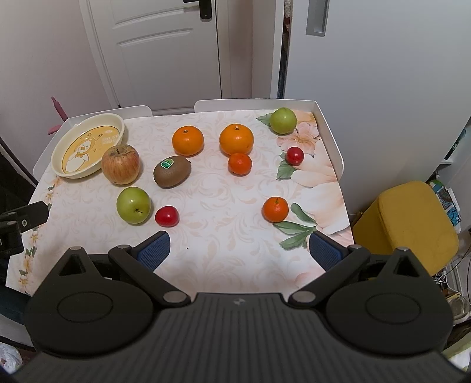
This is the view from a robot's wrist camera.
> In a depth image where larger numbers mean farther from the camera, which would have the larger value, the kiwi seen at column 172, row 171 or the yellow stool seen at column 408, row 216?
the yellow stool
> Suppose a tracker confused the two and placed the yellow stool seen at column 408, row 216 at the kiwi seen at column 172, row 171's location. In the image, is its error toward the left or right?
left
> If the green apple seen at column 133, row 202 were exchanged with the yellow stool seen at column 408, row 216, would the green apple seen at column 133, row 202 have to travel leftward in the camera's view?
no
> Sorting objects by depth in ascending order, with depth measured from the camera, which comes first, the yellow stool seen at column 408, row 216 or the green apple seen at column 133, row 202?
the green apple
